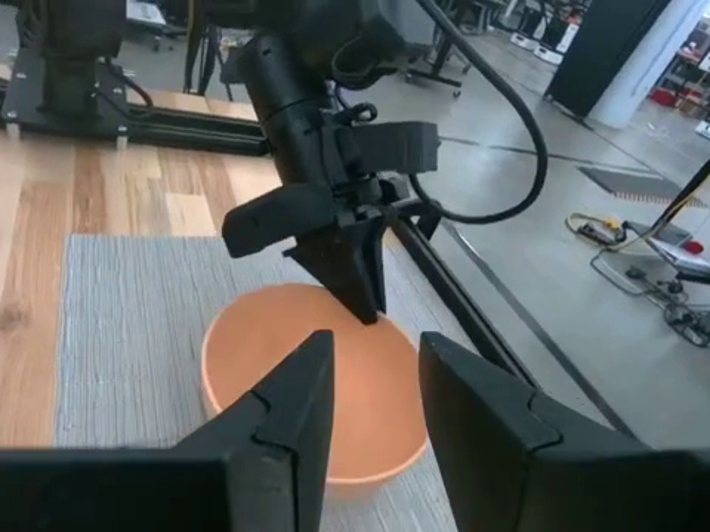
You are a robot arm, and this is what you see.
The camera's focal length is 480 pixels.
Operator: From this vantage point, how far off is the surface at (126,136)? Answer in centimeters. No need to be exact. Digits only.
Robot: 54
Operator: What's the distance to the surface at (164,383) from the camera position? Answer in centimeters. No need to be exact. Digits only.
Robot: 33
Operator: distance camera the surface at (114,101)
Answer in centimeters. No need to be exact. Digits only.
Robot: 54
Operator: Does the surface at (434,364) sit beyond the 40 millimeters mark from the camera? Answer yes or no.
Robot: Yes
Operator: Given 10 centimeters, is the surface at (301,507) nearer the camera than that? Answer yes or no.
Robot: Yes
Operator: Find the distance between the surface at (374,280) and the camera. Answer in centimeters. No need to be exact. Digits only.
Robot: 34
